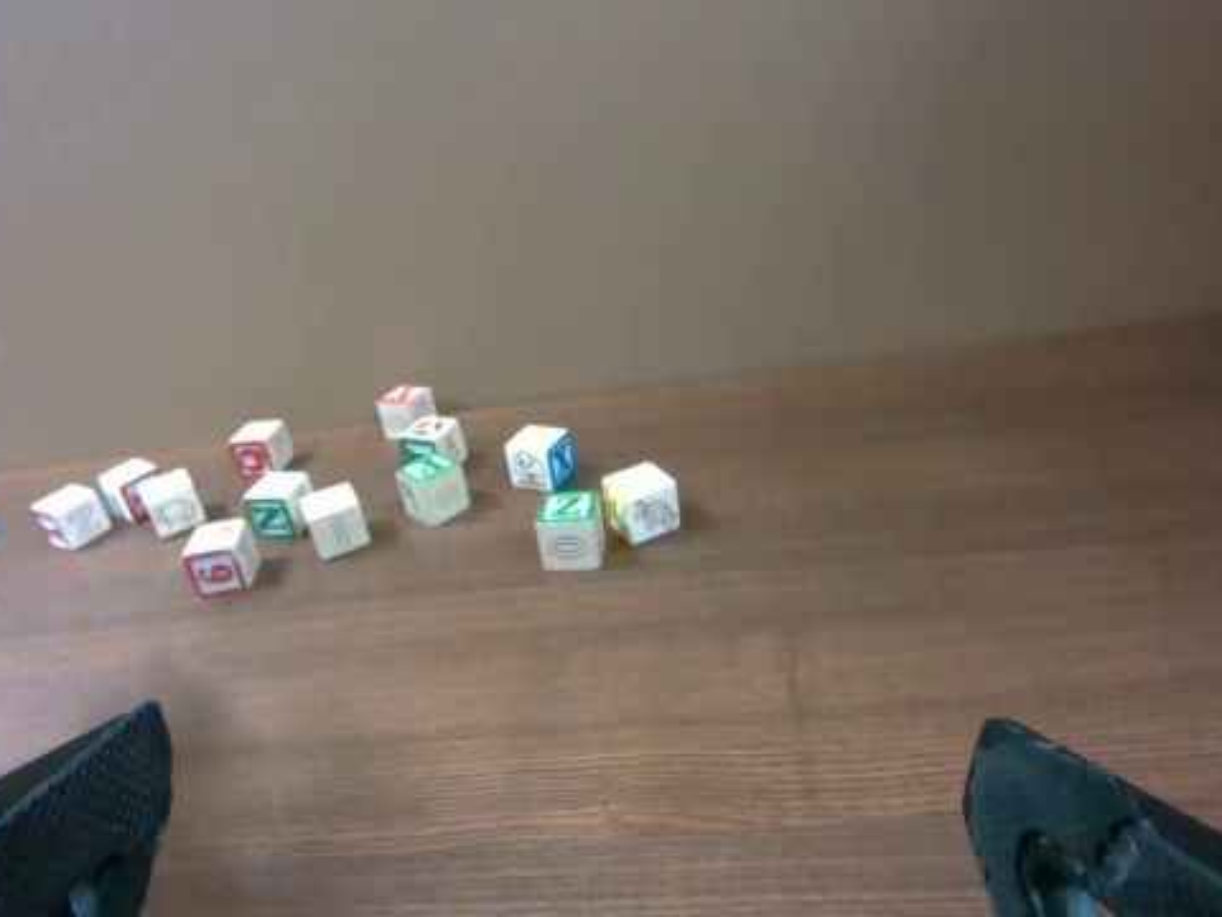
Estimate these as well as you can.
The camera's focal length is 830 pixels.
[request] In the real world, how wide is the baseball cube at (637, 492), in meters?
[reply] approx. 0.038 meters
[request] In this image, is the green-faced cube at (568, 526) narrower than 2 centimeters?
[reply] no
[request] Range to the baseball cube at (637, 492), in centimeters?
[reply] approx. 43.7 centimeters
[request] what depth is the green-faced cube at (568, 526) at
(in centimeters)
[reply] approx. 42.3 centimeters
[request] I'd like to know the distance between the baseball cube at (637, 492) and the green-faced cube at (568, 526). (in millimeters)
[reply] approx. 42 millimeters
